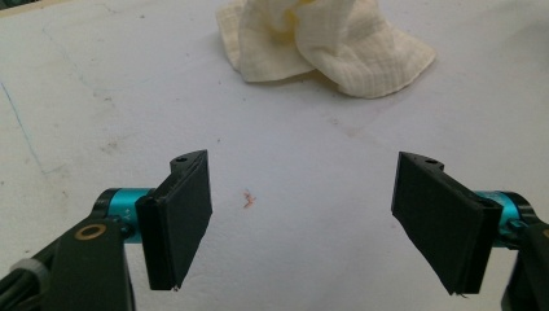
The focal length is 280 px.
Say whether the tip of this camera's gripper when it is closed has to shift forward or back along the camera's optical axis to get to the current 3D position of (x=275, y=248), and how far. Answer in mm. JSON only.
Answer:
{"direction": "forward", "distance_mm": 43}

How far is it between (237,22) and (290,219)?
0.646ft

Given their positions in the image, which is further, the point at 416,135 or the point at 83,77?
the point at 83,77

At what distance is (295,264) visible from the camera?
0.15 metres

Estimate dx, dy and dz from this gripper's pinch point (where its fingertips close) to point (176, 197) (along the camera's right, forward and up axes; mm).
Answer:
(-36, -37, -4)

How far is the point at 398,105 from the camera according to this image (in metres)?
0.23

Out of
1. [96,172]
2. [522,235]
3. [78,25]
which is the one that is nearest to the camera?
[522,235]

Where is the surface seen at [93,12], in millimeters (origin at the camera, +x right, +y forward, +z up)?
(-212, 326, 168)

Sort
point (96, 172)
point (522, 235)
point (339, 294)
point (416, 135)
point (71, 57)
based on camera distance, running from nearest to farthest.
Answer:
point (522, 235) → point (339, 294) → point (96, 172) → point (416, 135) → point (71, 57)

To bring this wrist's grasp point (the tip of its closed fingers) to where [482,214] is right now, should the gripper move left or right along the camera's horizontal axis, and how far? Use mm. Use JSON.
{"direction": "right", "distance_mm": 38}

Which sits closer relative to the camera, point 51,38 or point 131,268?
point 131,268

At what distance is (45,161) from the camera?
0.625ft

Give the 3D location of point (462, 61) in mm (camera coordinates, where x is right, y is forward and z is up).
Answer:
(188, 279, 94)

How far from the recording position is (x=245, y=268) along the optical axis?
14.9 centimetres

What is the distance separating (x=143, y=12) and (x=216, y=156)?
0.800 ft

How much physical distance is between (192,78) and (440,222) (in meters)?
0.23

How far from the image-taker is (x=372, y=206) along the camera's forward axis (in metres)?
0.17

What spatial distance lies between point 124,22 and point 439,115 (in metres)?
0.34

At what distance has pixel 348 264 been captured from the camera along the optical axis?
0.498 ft

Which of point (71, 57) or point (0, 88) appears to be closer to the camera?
point (0, 88)

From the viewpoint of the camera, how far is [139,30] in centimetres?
30.3

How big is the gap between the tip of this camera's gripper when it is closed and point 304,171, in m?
0.08

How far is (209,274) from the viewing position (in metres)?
0.15

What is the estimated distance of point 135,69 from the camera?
0.26 m

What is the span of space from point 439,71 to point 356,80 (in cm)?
9.5

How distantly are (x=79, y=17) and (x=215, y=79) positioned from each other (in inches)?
8.00

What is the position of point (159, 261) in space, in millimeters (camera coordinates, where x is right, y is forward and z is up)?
(-30, 72, -27)
